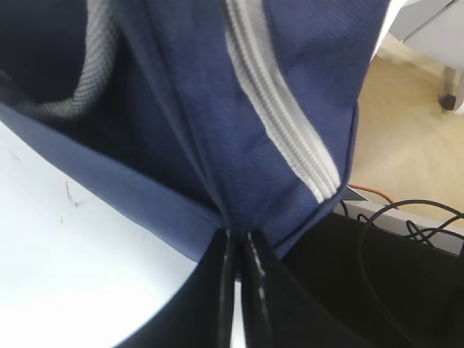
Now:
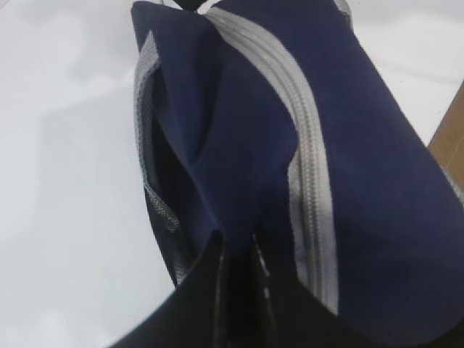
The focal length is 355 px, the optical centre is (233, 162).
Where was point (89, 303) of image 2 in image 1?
out of view
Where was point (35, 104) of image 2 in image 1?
out of view
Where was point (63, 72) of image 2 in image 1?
out of view
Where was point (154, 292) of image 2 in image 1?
[0, 282]
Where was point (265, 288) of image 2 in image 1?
on the gripper
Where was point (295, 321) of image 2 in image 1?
on the gripper
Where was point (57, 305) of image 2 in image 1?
out of view
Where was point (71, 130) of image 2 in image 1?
out of view
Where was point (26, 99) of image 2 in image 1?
out of view
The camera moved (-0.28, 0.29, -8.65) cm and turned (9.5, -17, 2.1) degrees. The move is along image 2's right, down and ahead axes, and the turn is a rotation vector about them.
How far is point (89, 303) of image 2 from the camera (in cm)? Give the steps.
Same point in image 1: out of view, so can't triangulate
Depth ~ 36.3 cm
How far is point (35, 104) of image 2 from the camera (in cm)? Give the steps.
Same point in image 1: out of view, so can't triangulate
Depth ~ 45.0 cm
